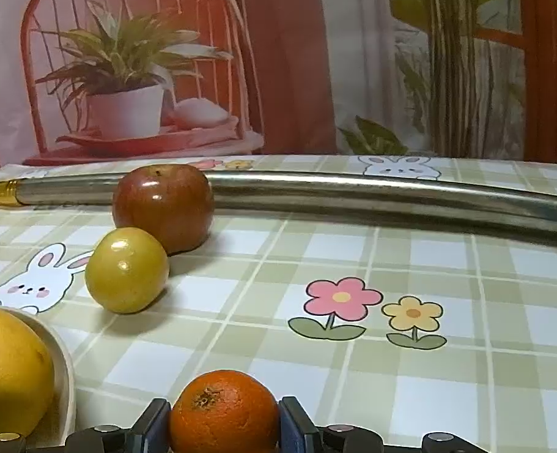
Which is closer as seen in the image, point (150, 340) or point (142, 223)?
point (150, 340)

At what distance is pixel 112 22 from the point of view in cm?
64.8

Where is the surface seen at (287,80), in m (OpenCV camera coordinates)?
(0.017, -0.216, 0.655)

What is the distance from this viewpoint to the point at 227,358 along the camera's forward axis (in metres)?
0.208

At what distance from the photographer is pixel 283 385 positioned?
0.619 ft

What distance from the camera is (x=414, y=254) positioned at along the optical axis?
0.907ft

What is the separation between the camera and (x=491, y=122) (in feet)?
1.964

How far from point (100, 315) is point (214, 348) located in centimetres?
8.0

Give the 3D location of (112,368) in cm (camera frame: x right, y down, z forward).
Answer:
(-8.2, 6.9, 20.7)

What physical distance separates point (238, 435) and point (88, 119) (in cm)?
73.3

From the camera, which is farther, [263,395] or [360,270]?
[360,270]

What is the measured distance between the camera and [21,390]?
144 millimetres

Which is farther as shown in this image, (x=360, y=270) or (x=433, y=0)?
(x=433, y=0)

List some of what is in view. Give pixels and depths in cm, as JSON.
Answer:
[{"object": "checked tablecloth", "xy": [460, 393], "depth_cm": 17.3}, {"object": "mandarin", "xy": [224, 424], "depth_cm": 12.3}]

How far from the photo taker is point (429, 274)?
255 mm

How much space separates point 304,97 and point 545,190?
0.393 metres

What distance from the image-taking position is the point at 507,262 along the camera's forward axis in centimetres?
25.8

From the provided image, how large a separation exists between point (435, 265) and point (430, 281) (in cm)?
1.8
